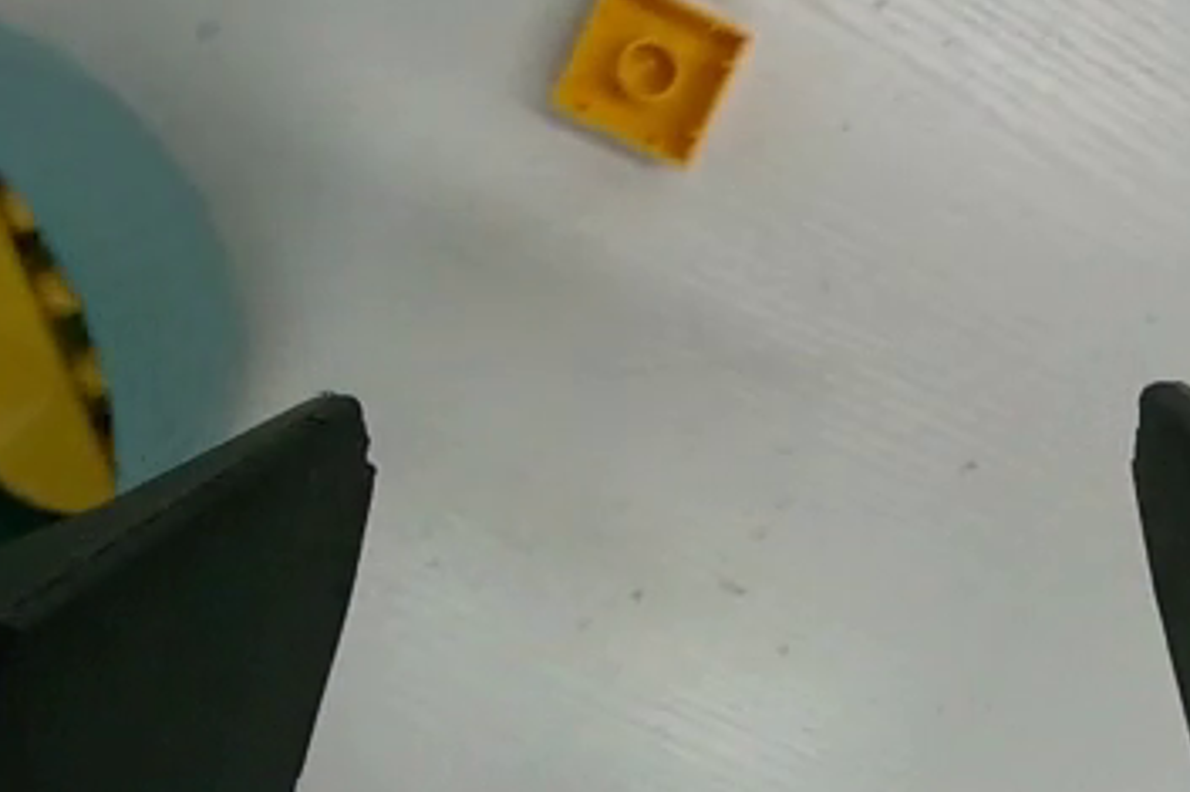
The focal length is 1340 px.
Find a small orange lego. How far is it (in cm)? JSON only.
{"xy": [648, 69], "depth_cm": 27.6}
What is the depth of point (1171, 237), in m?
0.319
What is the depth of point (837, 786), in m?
0.329
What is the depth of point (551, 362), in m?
0.301
